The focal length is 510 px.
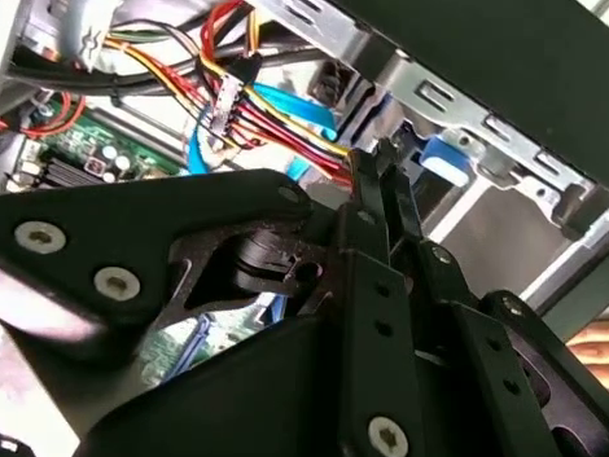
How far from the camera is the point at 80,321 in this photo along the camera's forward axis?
0.067 metres

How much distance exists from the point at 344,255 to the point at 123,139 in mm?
264

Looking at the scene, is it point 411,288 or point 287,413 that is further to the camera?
point 411,288

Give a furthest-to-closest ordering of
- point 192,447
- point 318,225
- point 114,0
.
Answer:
point 114,0 > point 318,225 > point 192,447

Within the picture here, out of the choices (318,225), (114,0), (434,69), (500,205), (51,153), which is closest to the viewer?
(318,225)

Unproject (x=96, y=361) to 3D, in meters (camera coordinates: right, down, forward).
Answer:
(-0.028, 0.018, 0.071)

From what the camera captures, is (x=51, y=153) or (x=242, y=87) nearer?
(x=242, y=87)

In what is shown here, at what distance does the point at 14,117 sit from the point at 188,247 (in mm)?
241

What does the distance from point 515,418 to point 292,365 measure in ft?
0.114

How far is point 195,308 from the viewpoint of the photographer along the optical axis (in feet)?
0.336

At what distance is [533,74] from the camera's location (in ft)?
0.467

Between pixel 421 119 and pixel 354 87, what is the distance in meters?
0.094

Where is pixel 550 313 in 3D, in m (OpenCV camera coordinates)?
(0.093, 0.032, 0.188)

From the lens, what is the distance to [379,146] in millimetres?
159

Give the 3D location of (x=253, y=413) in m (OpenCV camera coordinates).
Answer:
(-0.007, 0.025, 0.069)

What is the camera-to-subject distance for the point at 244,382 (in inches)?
2.87

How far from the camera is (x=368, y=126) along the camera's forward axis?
0.203 m

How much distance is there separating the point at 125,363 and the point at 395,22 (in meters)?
0.110

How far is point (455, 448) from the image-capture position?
0.249 feet

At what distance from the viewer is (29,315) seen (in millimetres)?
68

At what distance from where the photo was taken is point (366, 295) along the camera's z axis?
88mm

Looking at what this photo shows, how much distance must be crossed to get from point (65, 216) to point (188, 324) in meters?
0.340

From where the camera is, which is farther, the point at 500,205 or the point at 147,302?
the point at 500,205
